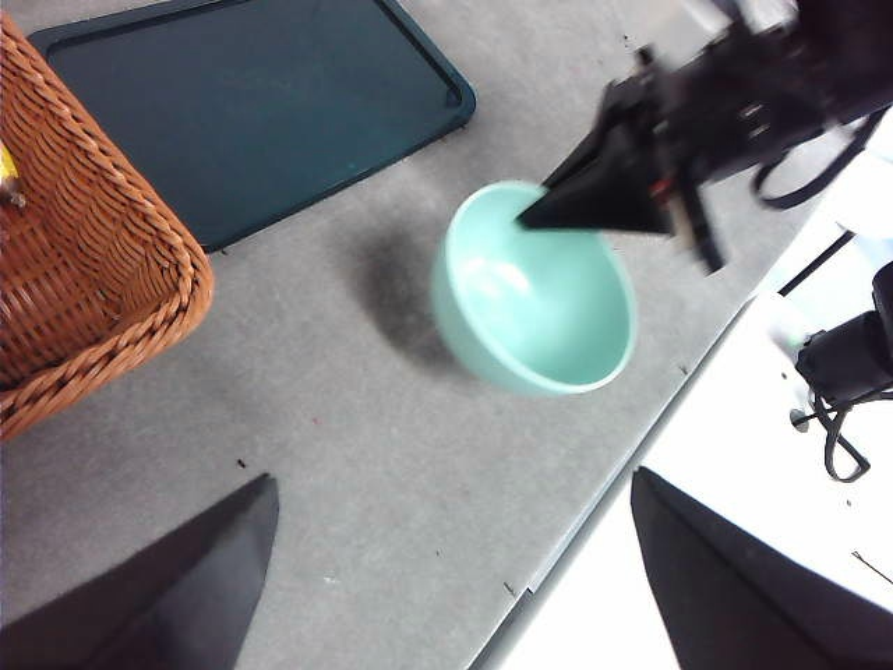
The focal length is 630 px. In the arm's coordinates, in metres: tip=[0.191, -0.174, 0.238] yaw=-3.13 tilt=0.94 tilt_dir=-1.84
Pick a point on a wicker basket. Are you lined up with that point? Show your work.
Wicker basket: at (106, 282)
Going straight down, the gripper lands at: (298, 621)
Gap right in the image ≈ -0.115 m
Gap up in the image ≈ 0.145 m
Image right, in the arm's axes = (cos(yaw), sin(yaw)) = (cos(-3.13), sin(-3.13)) = (-1.000, -0.012)
Image up, in the arm's axes = (-sin(yaw), cos(yaw)) = (0.012, -1.000)
Move = gap right × image right + gap up × image up = -0.115 × (-1.000, -0.012) + 0.145 × (0.012, -1.000) = (0.117, -0.144) m
Goal = tip + move = (0.191, -0.174) + (0.117, -0.144) = (0.308, -0.318) m
Distance to move = √(0.117² + (-0.144)²) = 0.186 m
Lined up (within 0.02 m)? 0.186 ≥ 0.02, so no
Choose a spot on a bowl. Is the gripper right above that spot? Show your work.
Bowl: at (535, 306)
Going straight down, the gripper lands at: (298, 621)
Gap right in the image ≈ 0.121 m
Gap up in the image ≈ 0.184 m
Image right, in the arm's axes = (cos(yaw), sin(yaw)) = (cos(-3.13), sin(-3.13)) = (-1.000, -0.012)
Image up, in the arm's axes = (-sin(yaw), cos(yaw)) = (0.012, -1.000)
Move = gap right × image right + gap up × image up = 0.121 × (-1.000, -0.012) + 0.184 × (0.012, -1.000) = (-0.119, -0.185) m
Goal = tip + move = (0.191, -0.174) + (-0.119, -0.185) = (0.072, -0.359) m
Distance to move = √((-0.119)² + (-0.185)²) = 0.220 m
Lined up (within 0.02 m)? 0.220 ≥ 0.02, so no
